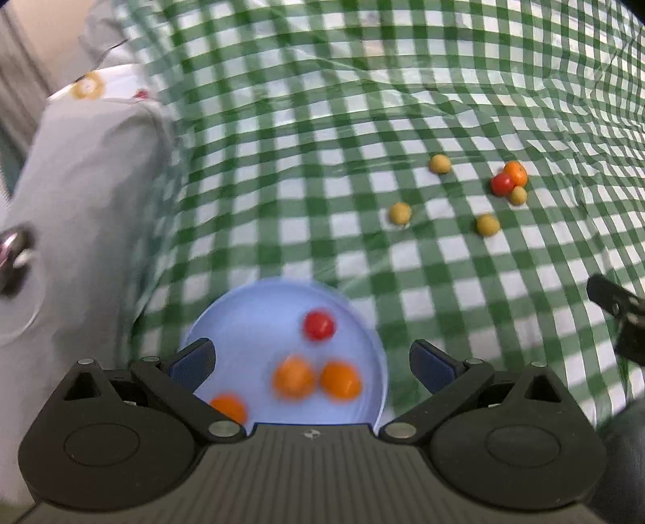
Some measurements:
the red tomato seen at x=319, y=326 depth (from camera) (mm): 270
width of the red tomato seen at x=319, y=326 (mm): 29
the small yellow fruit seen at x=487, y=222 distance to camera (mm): 308
